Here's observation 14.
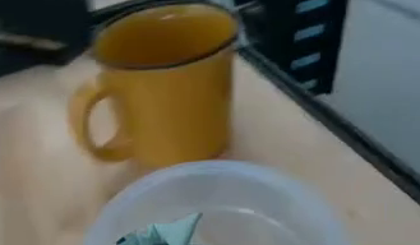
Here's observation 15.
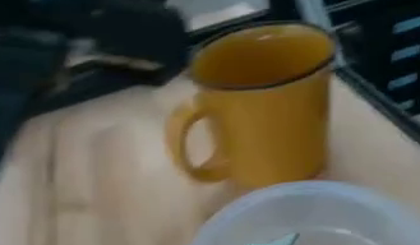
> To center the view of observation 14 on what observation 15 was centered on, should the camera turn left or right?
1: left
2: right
1
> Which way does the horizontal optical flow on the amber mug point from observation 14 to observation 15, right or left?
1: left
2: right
2
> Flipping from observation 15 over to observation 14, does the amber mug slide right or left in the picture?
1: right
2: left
2
